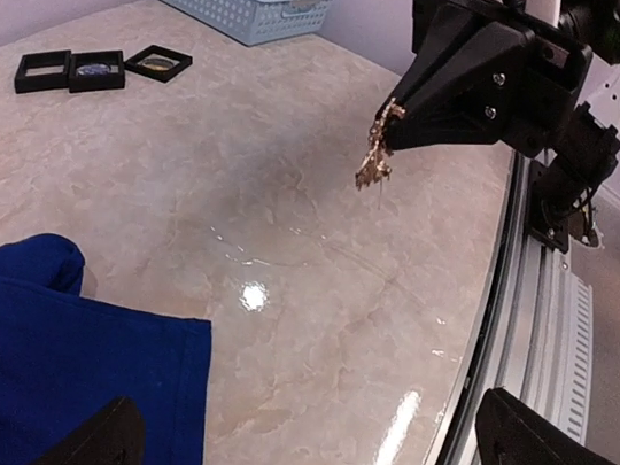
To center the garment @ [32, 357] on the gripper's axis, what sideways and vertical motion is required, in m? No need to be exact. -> You'd move 0.16 m to the left and 0.08 m down.
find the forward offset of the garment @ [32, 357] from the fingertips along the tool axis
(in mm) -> It's 80 mm.
